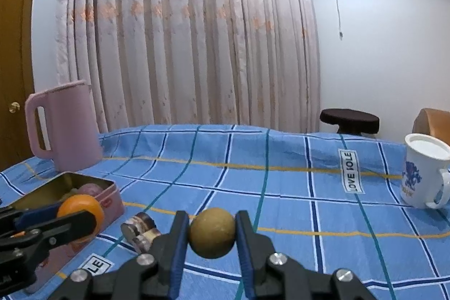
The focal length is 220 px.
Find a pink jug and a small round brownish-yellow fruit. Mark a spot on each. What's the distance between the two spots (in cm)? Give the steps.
Pink jug: at (70, 119), depth ≈ 44.5 cm
Small round brownish-yellow fruit: at (211, 235), depth ≈ 10.7 cm
Gap across the image ≈ 35.9 cm
Depth gap = 44.5 − 10.7 = 33.8 cm
Total distance = √(gap across the image² + depth gap²) = √(35.9² + 33.8²) = 49.3 cm
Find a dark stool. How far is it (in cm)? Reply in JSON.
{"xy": [353, 122], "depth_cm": 164.0}
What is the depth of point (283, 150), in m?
0.39
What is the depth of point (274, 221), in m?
0.27
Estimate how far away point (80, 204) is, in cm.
14.2
